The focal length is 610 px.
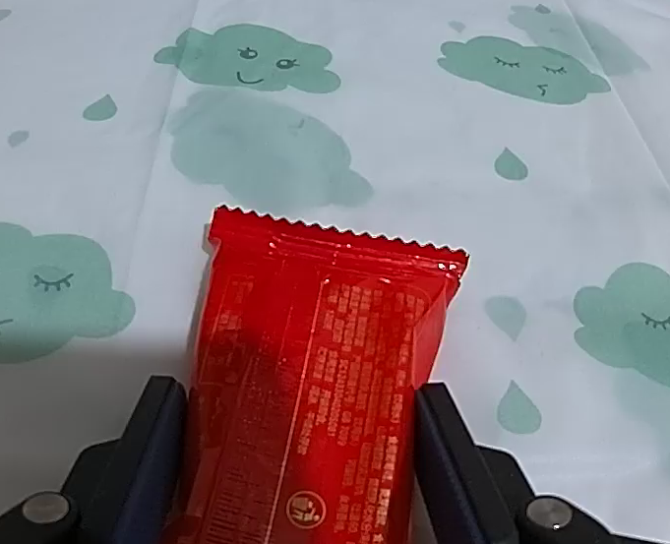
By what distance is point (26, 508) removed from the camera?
7.1 cm

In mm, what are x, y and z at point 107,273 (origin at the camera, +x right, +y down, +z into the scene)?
(-57, 1, 145)

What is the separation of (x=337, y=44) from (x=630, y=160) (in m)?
0.116

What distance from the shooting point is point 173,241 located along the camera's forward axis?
0.503 feet

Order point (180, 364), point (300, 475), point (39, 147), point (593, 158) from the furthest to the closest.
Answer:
point (593, 158), point (39, 147), point (180, 364), point (300, 475)

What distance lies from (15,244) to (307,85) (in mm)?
109

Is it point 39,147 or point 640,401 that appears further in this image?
point 39,147

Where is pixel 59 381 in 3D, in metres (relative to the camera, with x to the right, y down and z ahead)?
(-0.062, 0.026, 0.126)

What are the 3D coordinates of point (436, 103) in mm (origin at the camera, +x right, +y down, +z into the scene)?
(35, -57, 200)

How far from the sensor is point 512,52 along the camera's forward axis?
0.747 ft

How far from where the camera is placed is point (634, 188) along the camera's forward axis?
186 millimetres

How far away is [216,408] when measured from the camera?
10.9 centimetres

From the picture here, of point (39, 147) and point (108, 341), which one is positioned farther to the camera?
point (39, 147)

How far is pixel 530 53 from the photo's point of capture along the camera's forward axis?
0.755 feet

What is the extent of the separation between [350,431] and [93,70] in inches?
6.30

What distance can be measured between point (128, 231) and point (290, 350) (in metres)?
0.064

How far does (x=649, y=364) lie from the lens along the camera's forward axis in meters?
0.145

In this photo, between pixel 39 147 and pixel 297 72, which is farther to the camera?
pixel 297 72

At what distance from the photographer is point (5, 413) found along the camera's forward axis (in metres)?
0.119

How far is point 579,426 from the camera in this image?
13.3 cm

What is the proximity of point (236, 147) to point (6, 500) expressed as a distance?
0.118 meters

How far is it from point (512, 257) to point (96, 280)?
0.361 feet

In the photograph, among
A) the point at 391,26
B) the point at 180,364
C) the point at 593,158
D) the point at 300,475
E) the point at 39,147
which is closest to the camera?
the point at 300,475
